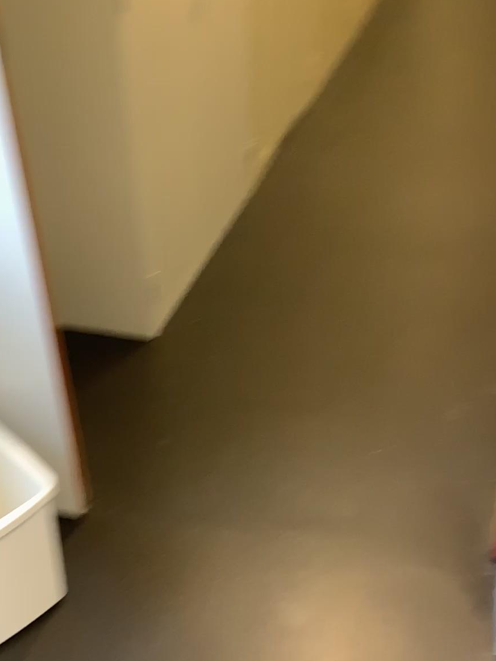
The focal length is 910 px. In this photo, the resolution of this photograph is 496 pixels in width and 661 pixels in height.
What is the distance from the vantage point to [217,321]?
2.71 m

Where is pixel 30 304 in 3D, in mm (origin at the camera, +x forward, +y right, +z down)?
(1738, -417, -49)

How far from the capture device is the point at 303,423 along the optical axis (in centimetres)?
230

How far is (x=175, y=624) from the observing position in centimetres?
179

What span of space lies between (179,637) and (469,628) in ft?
1.86

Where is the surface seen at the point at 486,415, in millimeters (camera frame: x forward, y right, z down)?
(2302, 607, 217)

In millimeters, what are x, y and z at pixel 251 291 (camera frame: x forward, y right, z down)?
(2849, 12, -121)

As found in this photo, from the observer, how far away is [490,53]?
4793mm

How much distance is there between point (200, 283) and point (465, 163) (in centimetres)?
134

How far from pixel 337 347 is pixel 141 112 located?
2.75 feet

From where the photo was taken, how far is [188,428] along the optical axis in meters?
2.30

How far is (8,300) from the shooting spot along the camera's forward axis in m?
1.74

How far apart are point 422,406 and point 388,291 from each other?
22.6 inches

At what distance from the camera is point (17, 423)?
1.91m

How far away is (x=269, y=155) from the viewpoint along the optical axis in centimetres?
372

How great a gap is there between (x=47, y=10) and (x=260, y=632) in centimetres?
149

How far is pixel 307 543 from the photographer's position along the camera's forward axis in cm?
196
